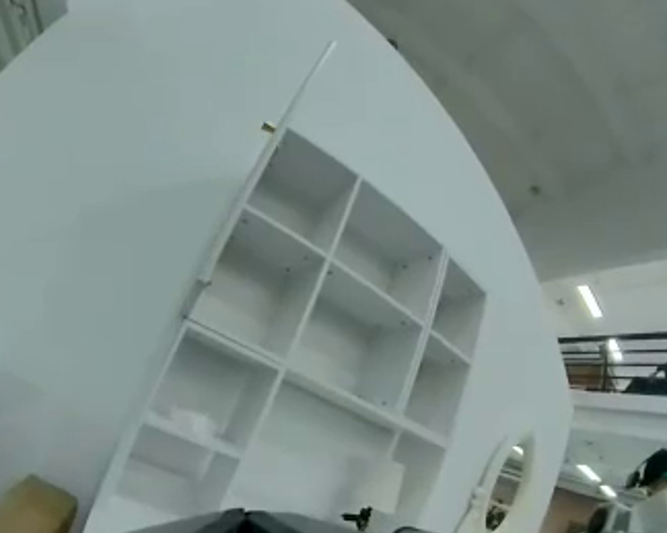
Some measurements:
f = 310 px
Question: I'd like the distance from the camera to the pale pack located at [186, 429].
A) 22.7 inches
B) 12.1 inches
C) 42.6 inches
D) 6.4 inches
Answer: A) 22.7 inches

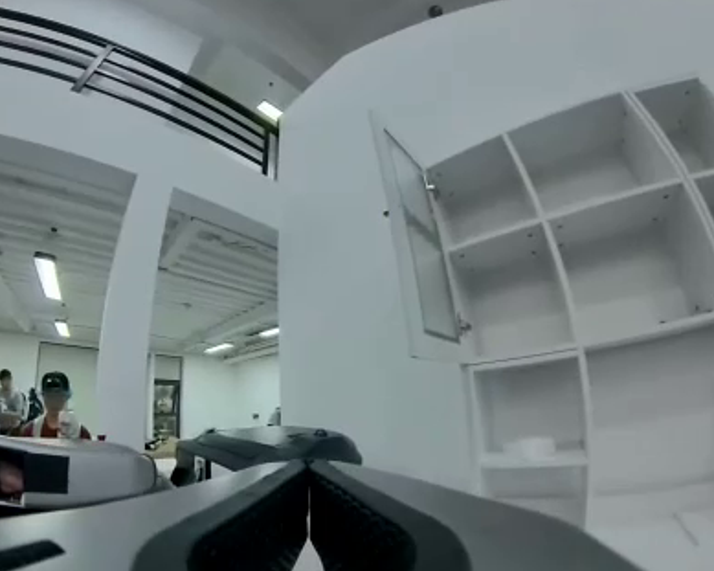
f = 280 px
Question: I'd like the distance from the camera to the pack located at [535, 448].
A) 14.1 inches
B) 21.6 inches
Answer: B) 21.6 inches

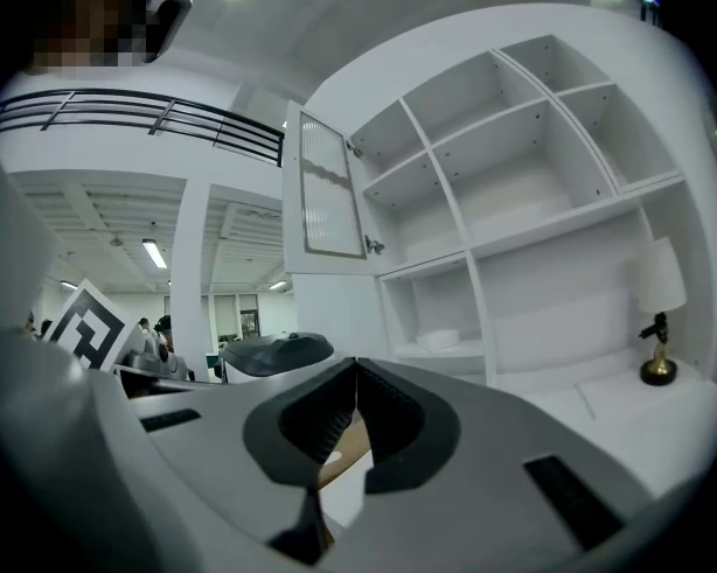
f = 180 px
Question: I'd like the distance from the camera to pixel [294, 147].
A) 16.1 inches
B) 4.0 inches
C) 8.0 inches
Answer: A) 16.1 inches

